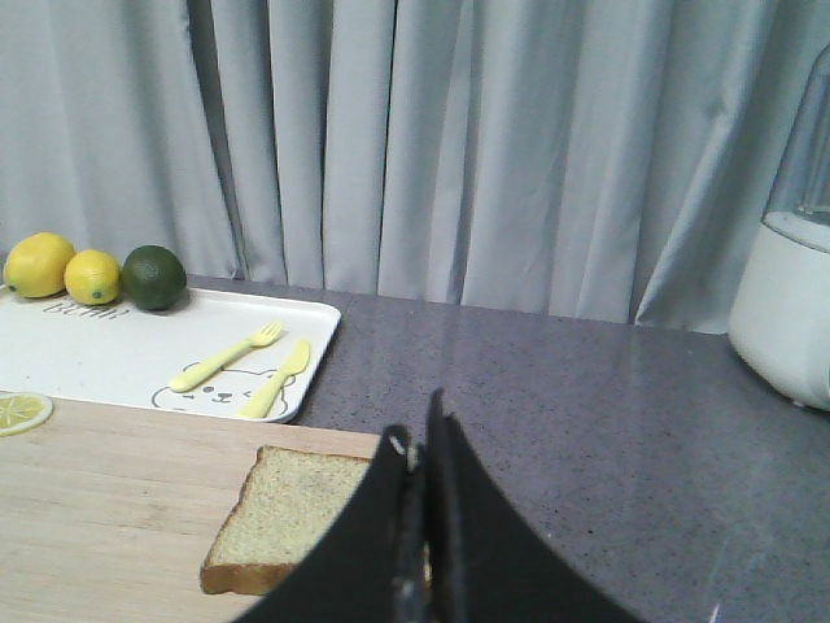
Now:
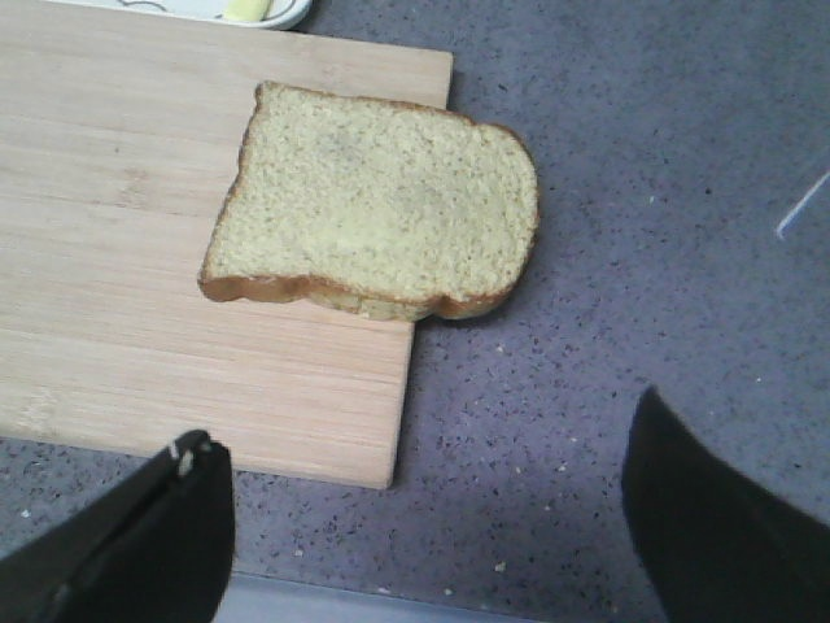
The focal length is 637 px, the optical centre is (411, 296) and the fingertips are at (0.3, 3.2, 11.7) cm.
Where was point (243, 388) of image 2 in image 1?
out of view
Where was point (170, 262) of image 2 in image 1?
[175, 566]
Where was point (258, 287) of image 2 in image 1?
[247, 574]
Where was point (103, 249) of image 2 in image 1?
[122, 557]
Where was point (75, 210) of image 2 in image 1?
[106, 531]
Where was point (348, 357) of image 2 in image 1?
out of view
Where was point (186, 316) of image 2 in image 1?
[182, 604]
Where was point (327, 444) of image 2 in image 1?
out of view
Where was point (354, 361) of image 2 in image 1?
out of view
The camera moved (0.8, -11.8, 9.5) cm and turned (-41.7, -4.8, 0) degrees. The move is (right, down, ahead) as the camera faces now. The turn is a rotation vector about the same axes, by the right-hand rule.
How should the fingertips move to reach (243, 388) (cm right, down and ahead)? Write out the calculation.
In image 1: out of view, so can't triangulate
Depth by eye: about 26.6 cm
Right of the camera = (x - centre x) * depth / focal length = (243 - 411) * 26.6 / 637 = -7.0 cm
Down from the camera = (y - centre y) * depth / focal length = (388 - 296) * 26.6 / 637 = 3.8 cm
From the fingertips = (right, down, depth) - fingertips = (-7.0, 3.8, 26.6) - (0.3, 3.2, 11.7) = (-7.3, 0.6, 14.9) cm
Between the fingers? no
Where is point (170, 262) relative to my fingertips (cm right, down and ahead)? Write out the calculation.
In image 1: (175, 566)
Lens distortion: small
With the camera's turn undone = (175, 566) rotated by (41.7, 4.8, 0) degrees = (241, 79)
Parallax in y = 79 - 262 = -183 px
Pixels from centre = 79 - 296 = -217 px
Depth = (focal length * move down - pixels from centre * move ahead) / parallax = (637 * (-11.8) - (-217) * 9.5) / (-183) = (-7516.6 - (-2061.5)) / (-183) = -5455.1 / (-183) = 29.8 cm
Right of the camera = (x - centre x) * depth / focal length = (170 - 411) * 29.8 / 637 = -11.3 cm
Down from the camera = (y - centre y) * depth / focal length = (262 - 296) * 29.8 / 637 = -1.6 cm
From the fingertips = (right, down, depth) - fingertips = (-11.3, -1.6, 29.8) - (0.3, 3.2, 11.7) = (-11.6, -4.8, 18.1) cm
Between the fingers? no
